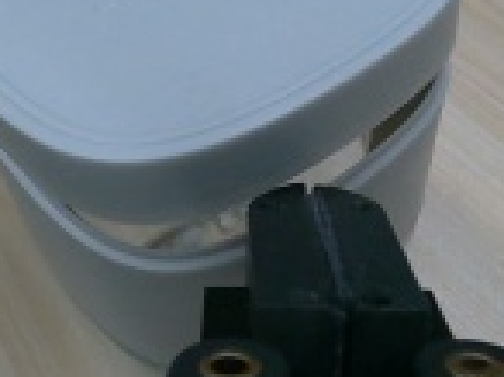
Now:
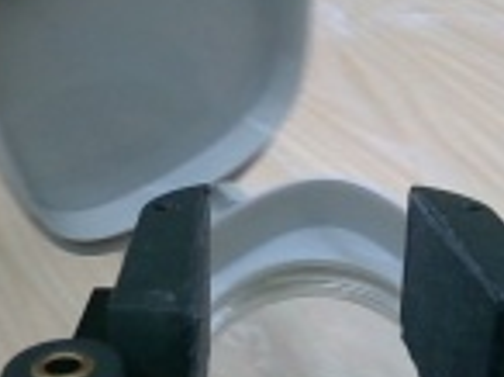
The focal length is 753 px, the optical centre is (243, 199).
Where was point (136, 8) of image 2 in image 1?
out of view
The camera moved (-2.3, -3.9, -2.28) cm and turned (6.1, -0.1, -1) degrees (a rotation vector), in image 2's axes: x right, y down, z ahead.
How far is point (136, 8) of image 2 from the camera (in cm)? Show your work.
Match in image 1: out of view, so can't triangulate
Depth: about 14.4 cm
